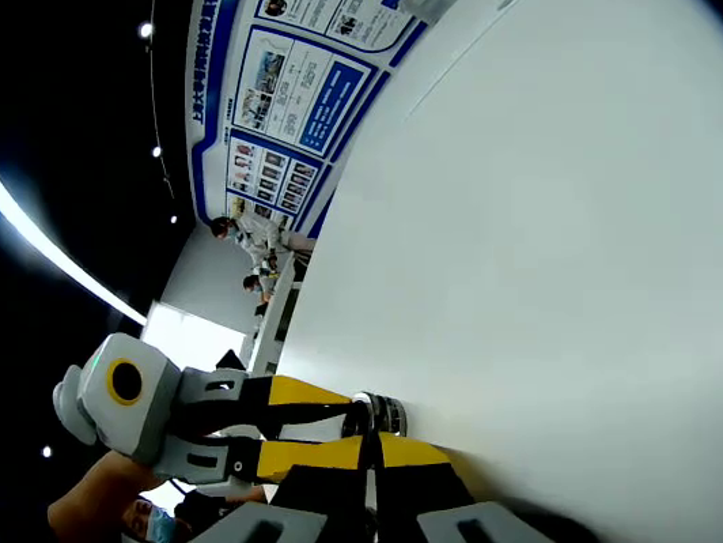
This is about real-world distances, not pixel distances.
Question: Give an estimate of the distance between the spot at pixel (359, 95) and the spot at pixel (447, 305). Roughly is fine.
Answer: about 2370 millimetres

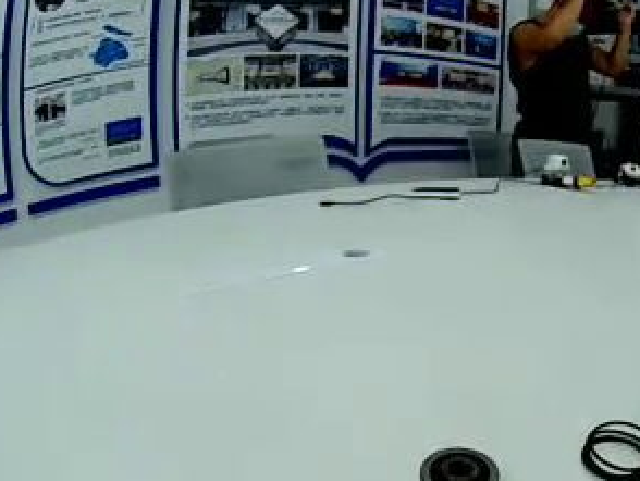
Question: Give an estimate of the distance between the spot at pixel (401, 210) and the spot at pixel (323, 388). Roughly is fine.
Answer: about 667 millimetres

